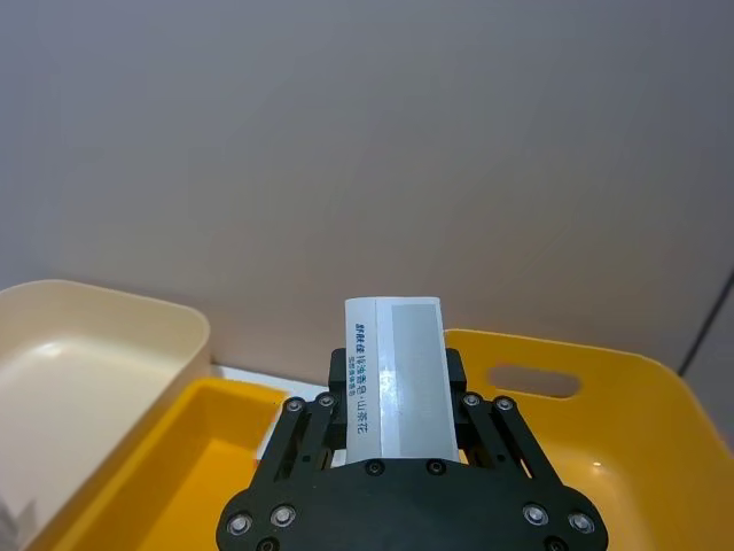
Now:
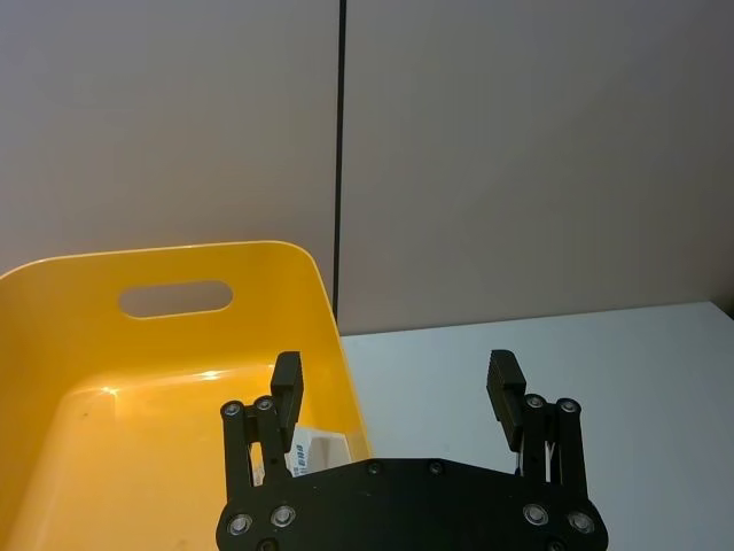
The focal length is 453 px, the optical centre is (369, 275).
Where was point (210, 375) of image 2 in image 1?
hidden
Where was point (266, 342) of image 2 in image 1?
[593, 438]
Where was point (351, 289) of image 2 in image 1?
hidden
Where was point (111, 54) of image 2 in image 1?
[574, 198]
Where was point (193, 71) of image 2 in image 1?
[632, 216]
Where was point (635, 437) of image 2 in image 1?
out of view
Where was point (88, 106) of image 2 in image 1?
[537, 229]
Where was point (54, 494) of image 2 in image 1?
hidden
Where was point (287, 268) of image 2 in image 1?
[646, 381]
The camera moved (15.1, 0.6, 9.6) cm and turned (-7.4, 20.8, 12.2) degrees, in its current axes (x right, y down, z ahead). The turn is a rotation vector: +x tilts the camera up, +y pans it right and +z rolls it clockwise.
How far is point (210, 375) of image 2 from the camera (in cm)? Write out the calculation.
In image 1: hidden, so can't triangulate
Depth by eye ≈ 37.2 cm
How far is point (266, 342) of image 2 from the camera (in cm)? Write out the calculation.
In image 1: (593, 438)
Lens distortion: small
Without the rotation = (593, 438) rotated by (7.4, -20.8, -12.2) degrees = (429, 333)
Parallax in x = 429 - 266 = 163 px
Pixels from centre = 429 - 369 = 60 px
Depth = (focal length × move right - pixels from centre × move ahead) / parallax = (453 × 15.1 - 60 × 9.6) / 163 = (6840.3 - 576) / 163 = 6264.3 / 163 = 38.4 cm
